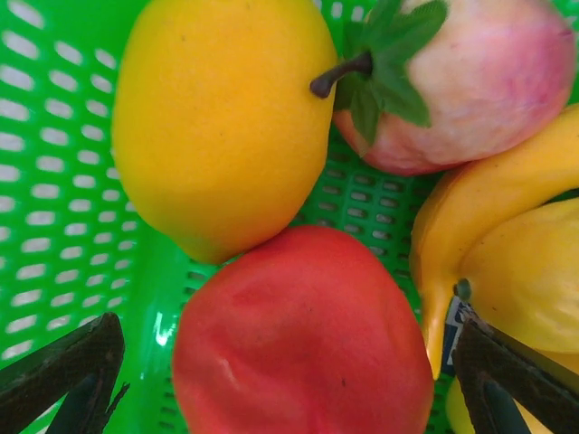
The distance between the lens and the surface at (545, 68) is 7.8 centimetres.
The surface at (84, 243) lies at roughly 10.8 centimetres from the camera.
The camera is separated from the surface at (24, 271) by 9.1 centimetres.
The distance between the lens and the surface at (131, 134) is 9.1 centimetres.
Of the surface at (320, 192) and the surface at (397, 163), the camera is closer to the surface at (397, 163).
